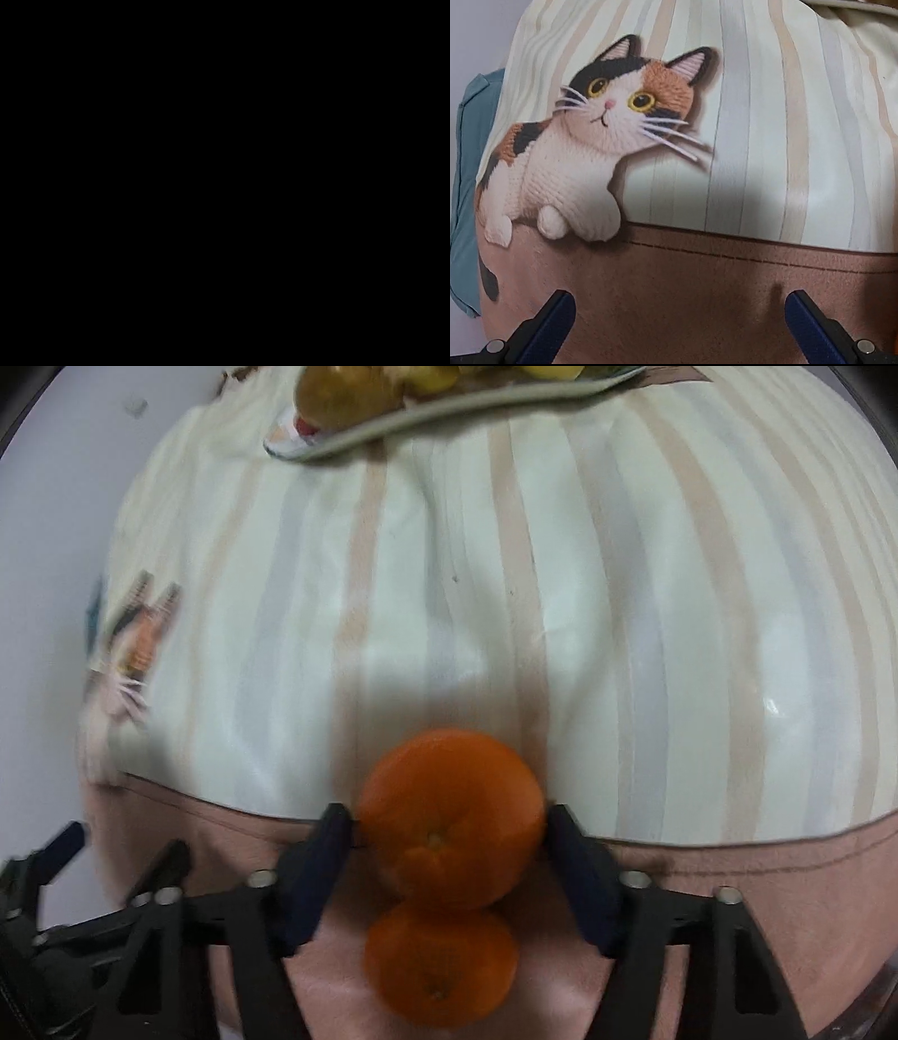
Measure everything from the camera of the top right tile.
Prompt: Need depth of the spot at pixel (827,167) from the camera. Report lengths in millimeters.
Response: 137 millimeters.

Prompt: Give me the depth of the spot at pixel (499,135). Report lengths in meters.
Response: 0.24 meters.

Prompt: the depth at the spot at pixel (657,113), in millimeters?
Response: 159 millimeters.

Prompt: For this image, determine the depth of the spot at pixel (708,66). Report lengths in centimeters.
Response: 17 centimeters.

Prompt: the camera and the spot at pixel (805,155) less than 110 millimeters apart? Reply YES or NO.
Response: NO.

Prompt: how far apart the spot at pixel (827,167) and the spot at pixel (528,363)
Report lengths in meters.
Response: 0.17 meters.

